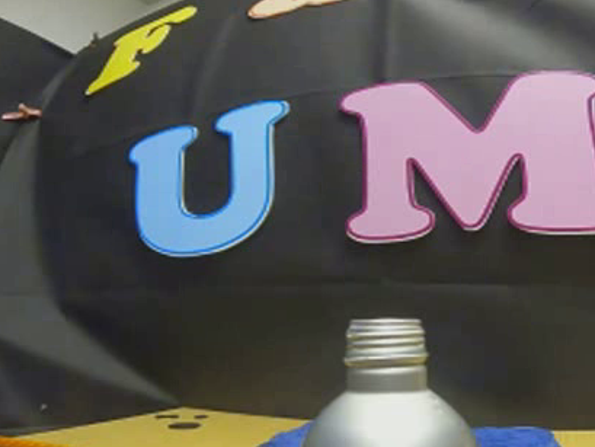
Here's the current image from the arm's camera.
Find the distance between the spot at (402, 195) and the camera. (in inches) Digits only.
24.2
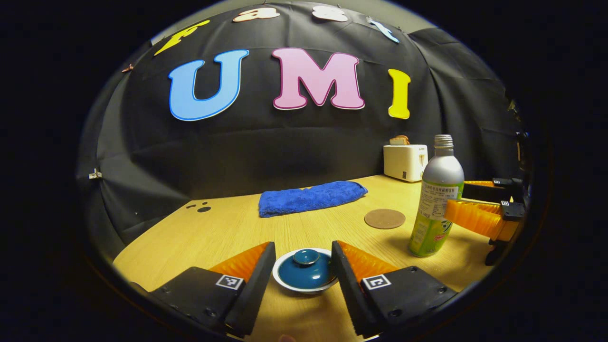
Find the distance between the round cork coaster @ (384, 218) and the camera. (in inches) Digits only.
10.6
